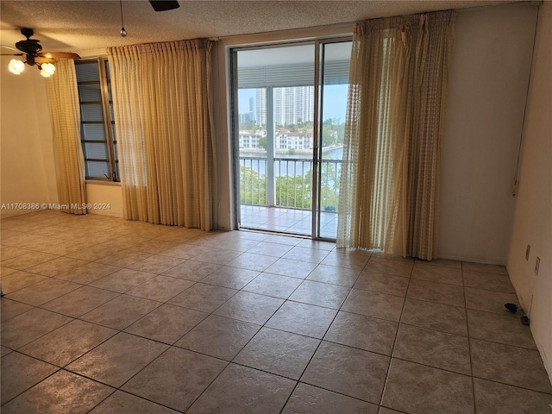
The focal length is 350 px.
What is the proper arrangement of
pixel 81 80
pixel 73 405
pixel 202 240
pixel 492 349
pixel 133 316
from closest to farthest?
pixel 73 405 < pixel 492 349 < pixel 133 316 < pixel 202 240 < pixel 81 80

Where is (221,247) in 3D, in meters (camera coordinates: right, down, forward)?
(-0.64, 0.47, 4.09)

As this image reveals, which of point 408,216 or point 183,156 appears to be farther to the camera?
point 183,156

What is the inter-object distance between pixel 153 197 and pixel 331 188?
8.19 ft

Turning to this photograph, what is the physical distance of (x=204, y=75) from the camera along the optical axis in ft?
14.3

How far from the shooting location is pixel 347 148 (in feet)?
12.3

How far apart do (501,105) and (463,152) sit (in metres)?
0.51

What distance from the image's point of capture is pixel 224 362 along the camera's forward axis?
6.73 ft

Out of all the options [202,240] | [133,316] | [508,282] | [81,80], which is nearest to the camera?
[133,316]

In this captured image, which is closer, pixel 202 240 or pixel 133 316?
pixel 133 316

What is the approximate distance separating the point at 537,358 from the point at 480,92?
2.32 metres

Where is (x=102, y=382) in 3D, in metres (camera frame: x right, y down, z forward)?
(-0.94, 0.95, 1.90)

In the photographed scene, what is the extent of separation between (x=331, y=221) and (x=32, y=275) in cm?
345

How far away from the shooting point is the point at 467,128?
3365 millimetres

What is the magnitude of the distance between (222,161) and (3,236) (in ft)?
9.83

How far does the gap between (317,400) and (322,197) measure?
277 cm

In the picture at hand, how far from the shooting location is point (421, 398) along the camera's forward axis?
5.80 feet

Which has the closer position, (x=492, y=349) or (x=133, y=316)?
(x=492, y=349)

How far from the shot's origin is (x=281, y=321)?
8.19 ft

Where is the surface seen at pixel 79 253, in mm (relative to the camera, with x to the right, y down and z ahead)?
(-2194, 516, 3926)

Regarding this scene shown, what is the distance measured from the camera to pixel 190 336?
231 cm

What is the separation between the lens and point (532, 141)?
286cm

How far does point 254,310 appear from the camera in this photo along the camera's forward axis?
2654 millimetres
